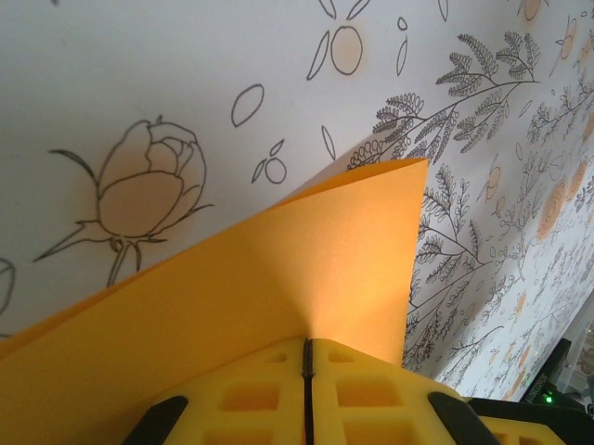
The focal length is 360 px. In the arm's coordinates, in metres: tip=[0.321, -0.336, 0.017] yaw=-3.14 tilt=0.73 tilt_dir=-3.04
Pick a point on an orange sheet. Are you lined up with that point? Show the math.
Orange sheet: pixel (318, 266)
Going straight down, the gripper lands at: (303, 352)
Gap right in the image ≈ 0.003 m
Gap up in the image ≈ 0.026 m
Image right, in the arm's axes = (cos(yaw), sin(yaw)) = (cos(-3.14), sin(-3.14)) = (-1.000, -0.002)
Image up, in the arm's axes = (-sin(yaw), cos(yaw)) = (0.002, -1.000)
Move = gap right × image right + gap up × image up = 0.003 × (-1.000, -0.002) + 0.026 × (0.002, -1.000) = (-0.003, -0.026) m
Target = tip + move = (0.321, -0.336) + (-0.003, -0.026) = (0.318, -0.362) m
Length of the move = √((-0.003)² + (-0.026)²) = 0.026 m
Lined up (within 0.02 m)? 0.026 ≥ 0.02, so no
